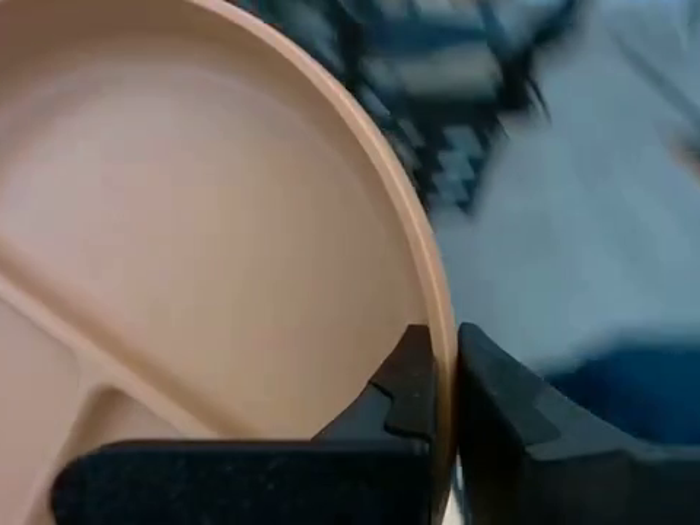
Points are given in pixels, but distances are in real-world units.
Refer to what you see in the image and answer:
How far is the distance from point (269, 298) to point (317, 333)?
0.02 m

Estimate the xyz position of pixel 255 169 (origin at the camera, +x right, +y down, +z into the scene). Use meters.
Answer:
(-0.024, -0.024, 0.127)

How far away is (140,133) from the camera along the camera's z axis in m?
0.14

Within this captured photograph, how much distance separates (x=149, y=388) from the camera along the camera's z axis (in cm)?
12.6

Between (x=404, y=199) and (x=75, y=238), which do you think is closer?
(x=404, y=199)

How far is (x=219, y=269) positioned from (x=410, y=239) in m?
0.06

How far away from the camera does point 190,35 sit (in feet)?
0.41

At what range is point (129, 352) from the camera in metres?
0.13

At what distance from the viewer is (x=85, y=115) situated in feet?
0.46

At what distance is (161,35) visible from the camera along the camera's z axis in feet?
0.42

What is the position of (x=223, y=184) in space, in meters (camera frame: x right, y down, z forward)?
(-0.034, -0.021, 0.129)

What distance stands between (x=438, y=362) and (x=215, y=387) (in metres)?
0.07

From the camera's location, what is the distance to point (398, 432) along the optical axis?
6.0cm

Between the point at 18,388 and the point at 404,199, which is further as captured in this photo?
the point at 18,388

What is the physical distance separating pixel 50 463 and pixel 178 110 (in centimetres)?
10.3

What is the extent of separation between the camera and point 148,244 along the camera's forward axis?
0.14 meters

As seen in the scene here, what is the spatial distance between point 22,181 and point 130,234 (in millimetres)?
40

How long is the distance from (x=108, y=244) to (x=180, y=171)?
3.0 cm

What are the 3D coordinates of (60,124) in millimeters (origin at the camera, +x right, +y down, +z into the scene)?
(-84, -40, 143)

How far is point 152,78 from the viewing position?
13.4 centimetres

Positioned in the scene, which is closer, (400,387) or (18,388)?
(400,387)
